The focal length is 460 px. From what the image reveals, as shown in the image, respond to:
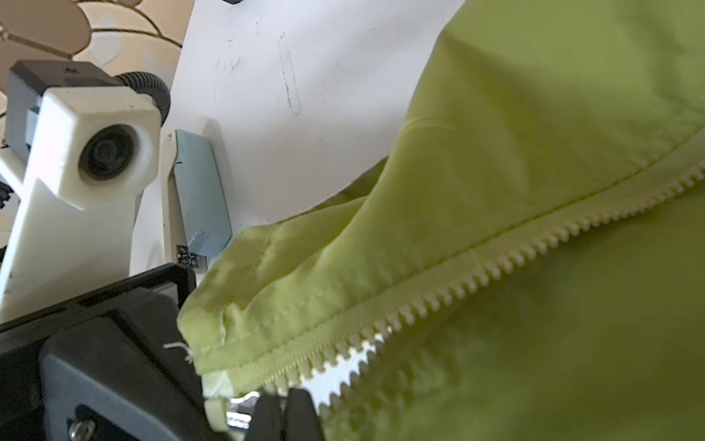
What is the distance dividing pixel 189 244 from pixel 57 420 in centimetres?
27.8

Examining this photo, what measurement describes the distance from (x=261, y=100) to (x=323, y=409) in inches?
12.80

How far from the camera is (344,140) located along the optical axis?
32.0 centimetres

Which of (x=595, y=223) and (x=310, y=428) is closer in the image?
(x=310, y=428)

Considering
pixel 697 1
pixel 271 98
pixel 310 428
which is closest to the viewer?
pixel 310 428

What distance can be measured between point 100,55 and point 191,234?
38.2 cm

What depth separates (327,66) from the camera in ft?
1.138

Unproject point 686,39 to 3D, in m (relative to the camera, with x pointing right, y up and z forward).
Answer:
(0.099, 0.052, 0.150)

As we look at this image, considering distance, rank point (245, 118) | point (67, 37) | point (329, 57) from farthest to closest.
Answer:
point (67, 37) → point (245, 118) → point (329, 57)

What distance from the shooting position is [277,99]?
0.393m

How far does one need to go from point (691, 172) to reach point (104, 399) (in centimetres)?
18.1

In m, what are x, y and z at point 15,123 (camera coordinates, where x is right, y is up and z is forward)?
(-0.104, 0.028, 0.125)

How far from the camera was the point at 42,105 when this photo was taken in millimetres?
112

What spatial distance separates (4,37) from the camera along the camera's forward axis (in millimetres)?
522

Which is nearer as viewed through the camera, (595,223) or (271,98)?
(595,223)

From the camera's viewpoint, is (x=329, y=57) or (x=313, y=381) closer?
(x=313, y=381)

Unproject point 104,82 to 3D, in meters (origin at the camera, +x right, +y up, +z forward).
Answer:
(-0.076, 0.040, 0.128)

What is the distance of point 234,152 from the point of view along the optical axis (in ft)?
1.440

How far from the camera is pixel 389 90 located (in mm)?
293

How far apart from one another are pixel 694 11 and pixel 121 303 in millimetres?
205

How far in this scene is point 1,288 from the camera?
135 mm

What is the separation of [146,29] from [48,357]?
633 millimetres

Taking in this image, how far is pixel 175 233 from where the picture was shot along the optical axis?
0.431 metres
